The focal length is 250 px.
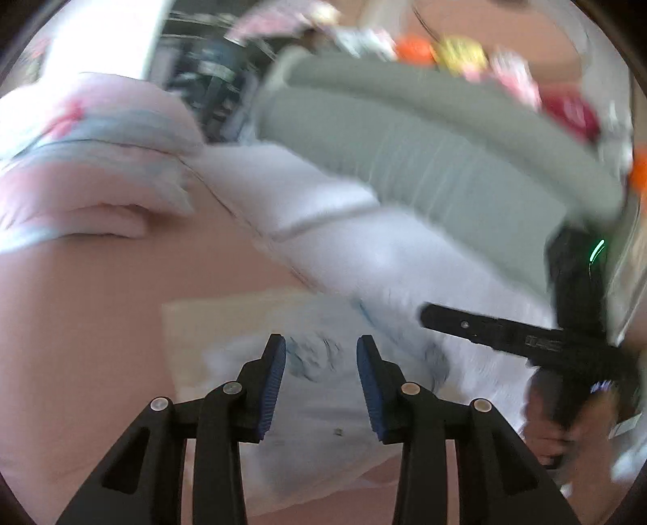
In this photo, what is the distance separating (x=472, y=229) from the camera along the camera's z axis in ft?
2.01

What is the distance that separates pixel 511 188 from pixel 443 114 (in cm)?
31.7

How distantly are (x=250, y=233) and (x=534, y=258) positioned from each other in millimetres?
769

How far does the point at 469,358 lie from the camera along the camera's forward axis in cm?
33.1

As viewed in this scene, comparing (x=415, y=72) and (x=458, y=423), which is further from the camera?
(x=415, y=72)

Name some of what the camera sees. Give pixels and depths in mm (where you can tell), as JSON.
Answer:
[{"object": "white quilted cover", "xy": [383, 259], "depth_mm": 515}, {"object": "pink bed sheet", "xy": [81, 323]}, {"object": "folded garment", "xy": [323, 388]}, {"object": "pink pillow", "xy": [89, 133]}, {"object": "grey headboard", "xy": [424, 133], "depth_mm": 651}]

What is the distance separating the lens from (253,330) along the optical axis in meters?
0.21

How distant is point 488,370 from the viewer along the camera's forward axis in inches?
12.42

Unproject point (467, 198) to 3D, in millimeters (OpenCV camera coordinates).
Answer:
(425, -225, 606)

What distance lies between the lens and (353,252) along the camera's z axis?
20.21 inches

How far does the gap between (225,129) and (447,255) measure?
6.149 feet

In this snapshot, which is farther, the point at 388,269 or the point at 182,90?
the point at 182,90

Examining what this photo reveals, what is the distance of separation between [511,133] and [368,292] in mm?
662

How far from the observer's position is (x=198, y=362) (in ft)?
0.58

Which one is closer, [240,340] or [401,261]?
[240,340]

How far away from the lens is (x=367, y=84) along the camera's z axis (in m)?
0.73

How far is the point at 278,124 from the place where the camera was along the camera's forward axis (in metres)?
1.01

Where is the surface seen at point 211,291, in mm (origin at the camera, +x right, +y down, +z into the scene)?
(-174, 25, 378)
